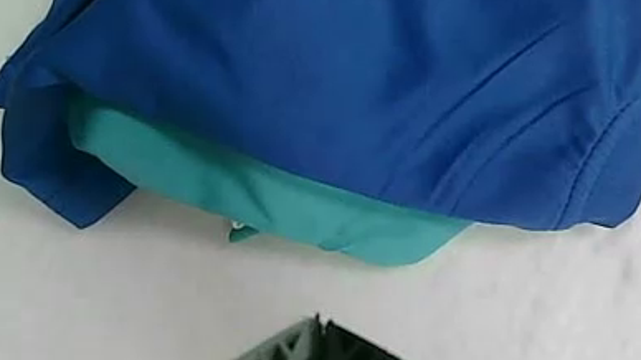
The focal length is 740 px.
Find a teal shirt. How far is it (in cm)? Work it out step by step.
Pixel: (284, 205)
Opposite edges: (70, 138), (426, 256)
Apparent size = √((426 - 70)² + (256 - 138)²) = 375 px
Actual size ≈ 13.7 cm
Distance = focal length · actual size / apparent size = 740 · 13.7 / 375 = 27.0 cm
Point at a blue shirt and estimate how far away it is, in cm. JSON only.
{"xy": [382, 5], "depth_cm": 25.9}
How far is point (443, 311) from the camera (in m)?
0.29
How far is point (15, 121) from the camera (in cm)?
28.1
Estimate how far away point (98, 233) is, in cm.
33.0
